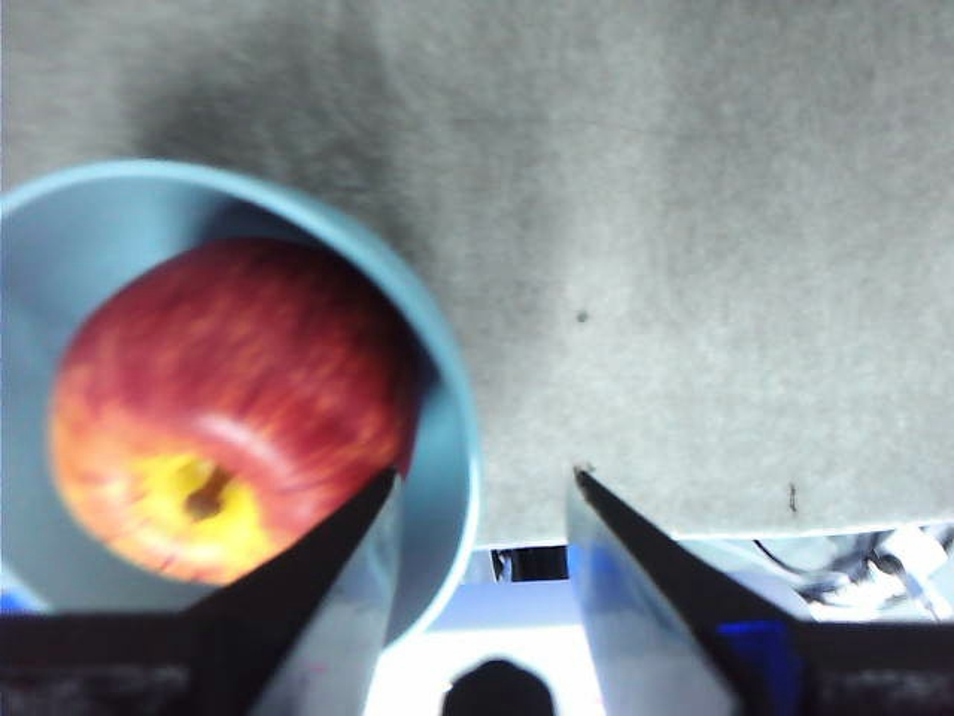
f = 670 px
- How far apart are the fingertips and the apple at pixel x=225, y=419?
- The apple at pixel x=225, y=419 is located 51 millimetres from the end effector's fingertips.
